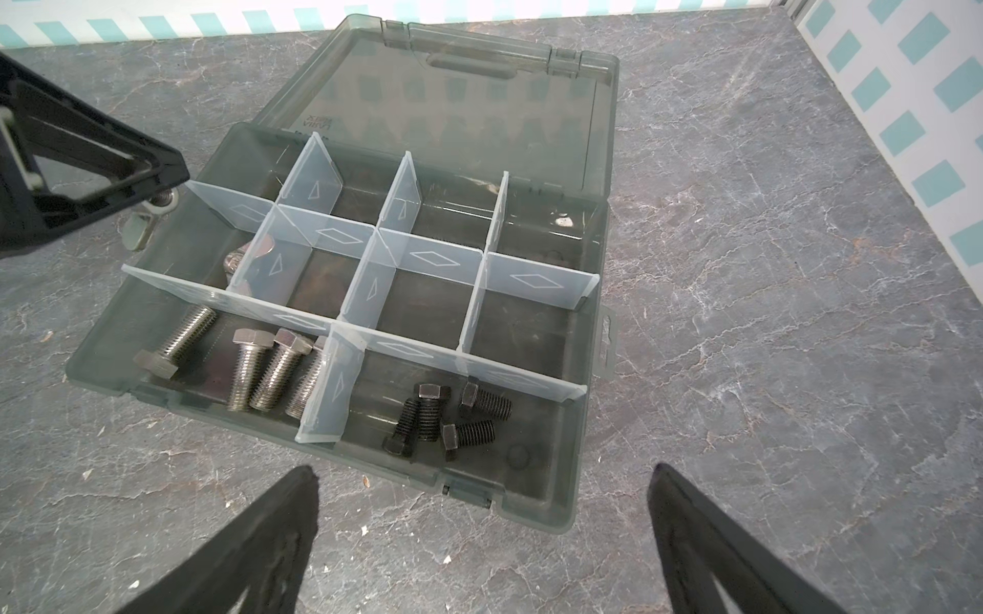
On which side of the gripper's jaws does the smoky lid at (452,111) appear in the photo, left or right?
left
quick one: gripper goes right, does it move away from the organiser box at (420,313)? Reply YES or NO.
YES
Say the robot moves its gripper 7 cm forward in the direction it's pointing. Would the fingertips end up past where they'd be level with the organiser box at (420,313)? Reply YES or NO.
NO
